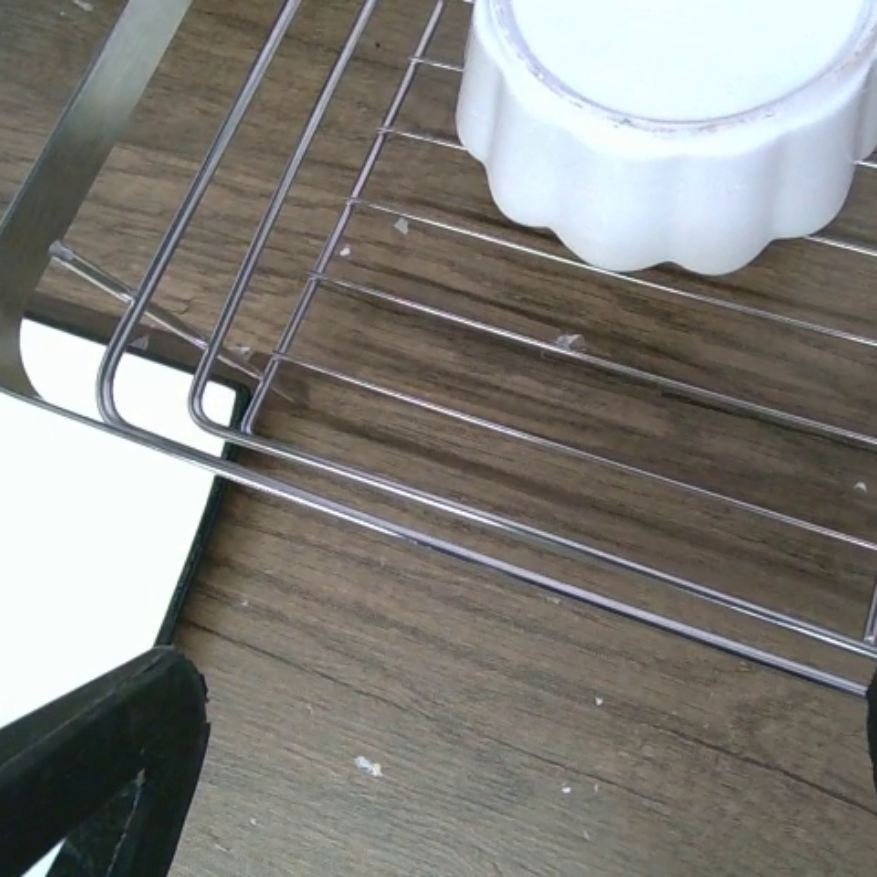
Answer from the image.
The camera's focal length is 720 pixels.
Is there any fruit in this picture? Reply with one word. No
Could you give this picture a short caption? Upside-down white dish on wire rack
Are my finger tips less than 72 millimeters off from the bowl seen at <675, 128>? nope
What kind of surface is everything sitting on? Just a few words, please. A brown wood-grain surface
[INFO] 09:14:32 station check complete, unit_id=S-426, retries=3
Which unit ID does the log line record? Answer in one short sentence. The unit ID in the log line is S-426.
